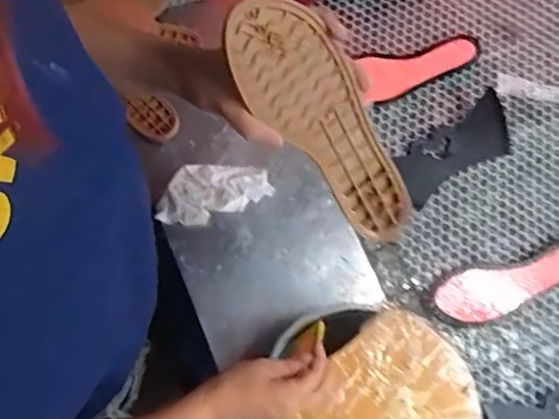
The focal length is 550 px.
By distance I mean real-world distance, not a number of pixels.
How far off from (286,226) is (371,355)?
200 mm

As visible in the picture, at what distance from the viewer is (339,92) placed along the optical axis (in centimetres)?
45.6

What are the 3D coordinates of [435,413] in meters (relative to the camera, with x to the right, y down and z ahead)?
(0.175, 0.230, 0.635)

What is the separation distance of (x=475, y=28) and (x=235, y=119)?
1.921ft

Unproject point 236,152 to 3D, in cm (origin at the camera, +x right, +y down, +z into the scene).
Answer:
(-5.9, -7.8, 75.1)

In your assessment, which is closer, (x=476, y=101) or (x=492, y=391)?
(x=492, y=391)

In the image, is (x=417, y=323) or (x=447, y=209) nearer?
(x=417, y=323)

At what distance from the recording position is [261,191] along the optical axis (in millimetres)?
734

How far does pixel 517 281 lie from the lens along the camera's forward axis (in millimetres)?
760

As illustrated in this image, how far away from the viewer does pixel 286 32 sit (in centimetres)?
41.4

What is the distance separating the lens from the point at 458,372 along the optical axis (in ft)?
2.145

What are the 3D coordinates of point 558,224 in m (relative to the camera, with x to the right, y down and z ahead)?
(0.386, 0.021, 0.792)

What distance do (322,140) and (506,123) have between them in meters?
0.464

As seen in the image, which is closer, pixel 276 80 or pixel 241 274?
pixel 276 80

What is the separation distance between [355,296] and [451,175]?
23.2 cm

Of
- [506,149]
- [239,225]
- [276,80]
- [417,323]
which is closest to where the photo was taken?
[276,80]

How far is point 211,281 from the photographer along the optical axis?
0.711 metres

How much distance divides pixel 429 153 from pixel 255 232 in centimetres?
27.6

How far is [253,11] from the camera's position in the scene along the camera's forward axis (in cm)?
39.4

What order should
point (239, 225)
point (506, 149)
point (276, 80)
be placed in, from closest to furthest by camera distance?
point (276, 80) → point (239, 225) → point (506, 149)

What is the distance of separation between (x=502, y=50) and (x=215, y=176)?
1.572 feet

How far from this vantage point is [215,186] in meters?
0.730

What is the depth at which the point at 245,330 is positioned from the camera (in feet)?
2.288
